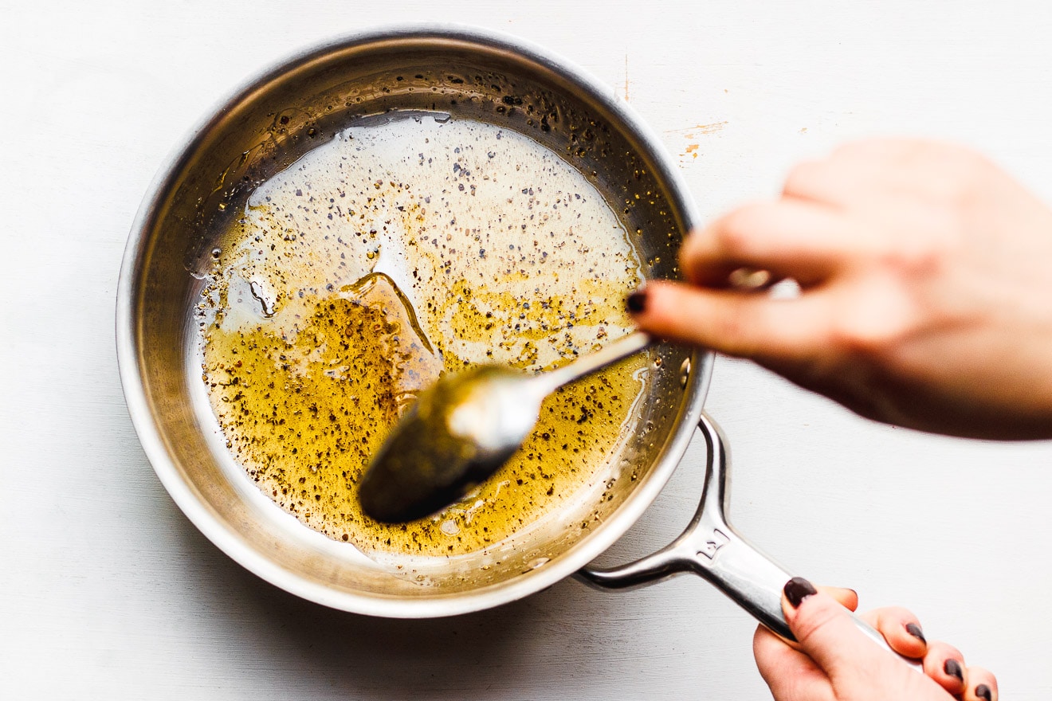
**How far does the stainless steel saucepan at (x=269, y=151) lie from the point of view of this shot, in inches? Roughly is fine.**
12

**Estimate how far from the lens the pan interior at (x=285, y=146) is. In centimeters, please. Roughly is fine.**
31

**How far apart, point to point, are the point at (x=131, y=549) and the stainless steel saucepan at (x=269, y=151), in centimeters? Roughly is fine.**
16

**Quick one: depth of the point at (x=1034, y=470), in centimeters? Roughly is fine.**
32

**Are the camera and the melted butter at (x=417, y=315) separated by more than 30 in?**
no

